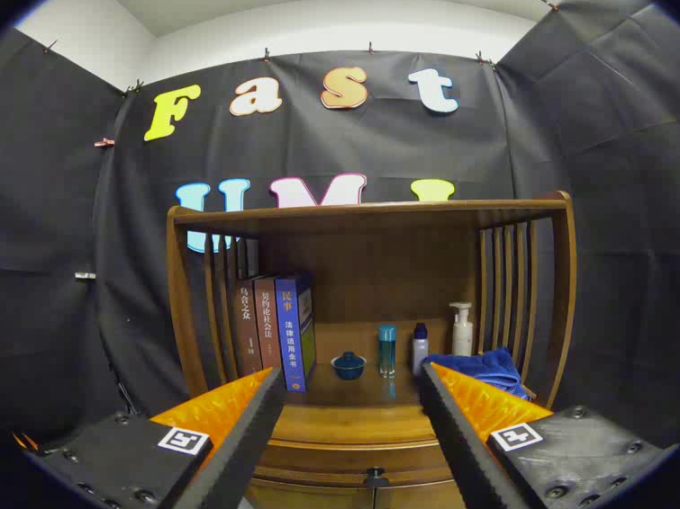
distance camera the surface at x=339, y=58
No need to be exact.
approximately 102 cm
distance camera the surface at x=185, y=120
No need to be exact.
approximately 101 cm
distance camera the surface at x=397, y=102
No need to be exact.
approximately 100 cm
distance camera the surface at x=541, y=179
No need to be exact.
approximately 93 cm
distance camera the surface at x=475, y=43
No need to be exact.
approximately 102 cm
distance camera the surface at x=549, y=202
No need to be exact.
approximately 30 cm
